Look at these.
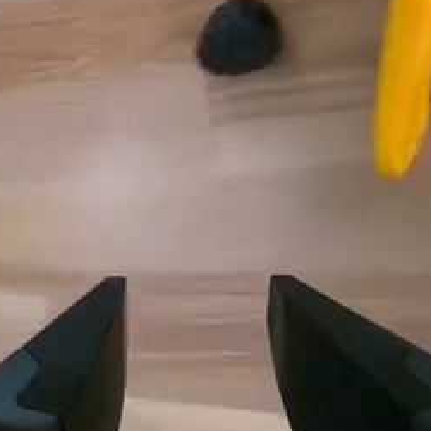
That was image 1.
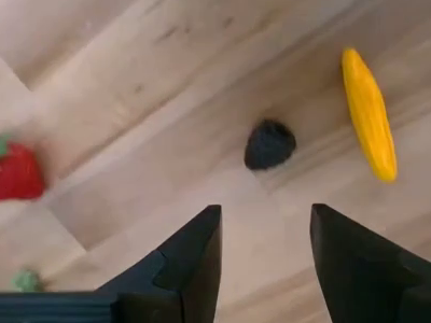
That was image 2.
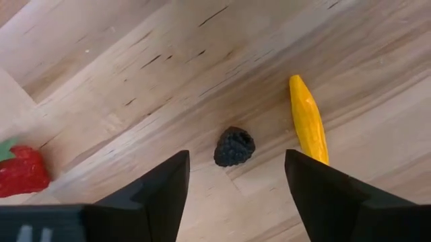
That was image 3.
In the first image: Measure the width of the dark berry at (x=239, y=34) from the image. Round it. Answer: approximately 3 cm
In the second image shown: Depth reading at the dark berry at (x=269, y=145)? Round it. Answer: approximately 16 cm
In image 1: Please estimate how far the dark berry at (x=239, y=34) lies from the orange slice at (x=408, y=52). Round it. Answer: approximately 5 cm
